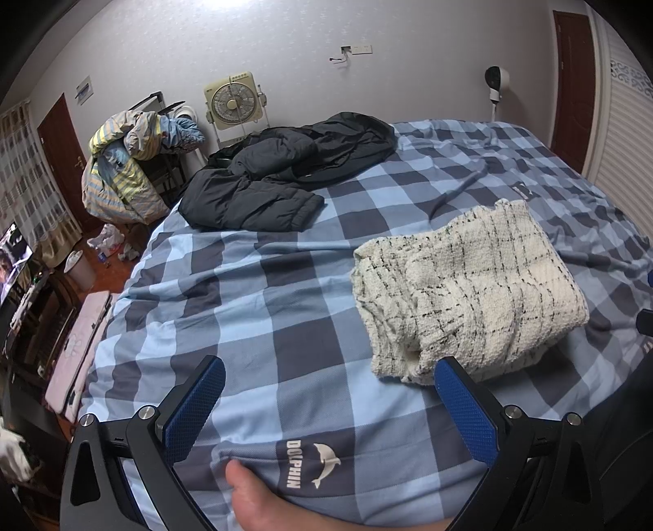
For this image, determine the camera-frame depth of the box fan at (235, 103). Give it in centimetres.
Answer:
137.3 centimetres
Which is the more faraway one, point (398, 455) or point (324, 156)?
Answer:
point (324, 156)
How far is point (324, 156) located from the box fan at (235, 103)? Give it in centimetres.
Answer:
141.4 centimetres
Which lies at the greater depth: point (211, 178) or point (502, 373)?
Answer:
point (211, 178)
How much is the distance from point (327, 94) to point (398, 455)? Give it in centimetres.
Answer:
214.2 centimetres
